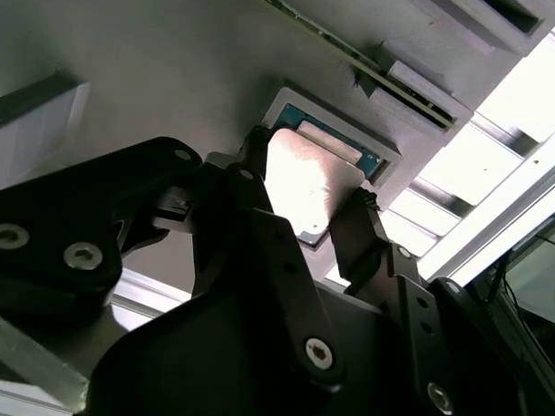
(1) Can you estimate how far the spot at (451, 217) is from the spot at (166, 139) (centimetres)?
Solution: about 14.6cm
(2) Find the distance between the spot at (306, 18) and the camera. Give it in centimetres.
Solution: about 12.8cm
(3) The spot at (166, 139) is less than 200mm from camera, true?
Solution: yes
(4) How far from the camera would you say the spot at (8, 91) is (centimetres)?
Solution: about 14.9cm
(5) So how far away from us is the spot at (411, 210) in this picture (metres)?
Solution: about 0.183m
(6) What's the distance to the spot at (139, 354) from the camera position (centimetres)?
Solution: about 5.7cm
